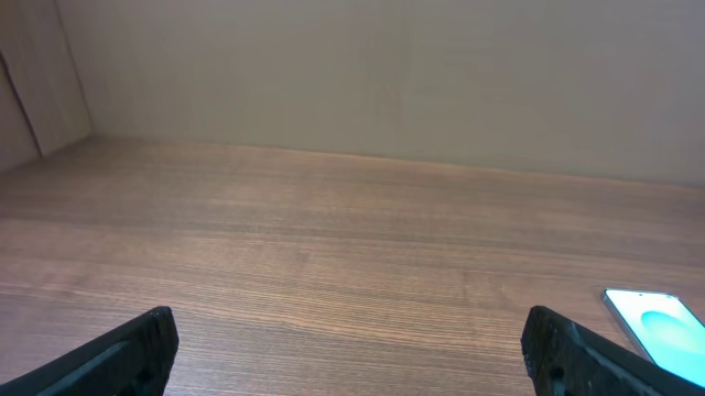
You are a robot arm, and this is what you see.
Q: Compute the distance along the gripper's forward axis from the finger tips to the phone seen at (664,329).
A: 16.1 cm
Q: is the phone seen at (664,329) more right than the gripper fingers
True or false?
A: true
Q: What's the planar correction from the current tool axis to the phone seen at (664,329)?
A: 27.7 cm right; 17.0 cm down
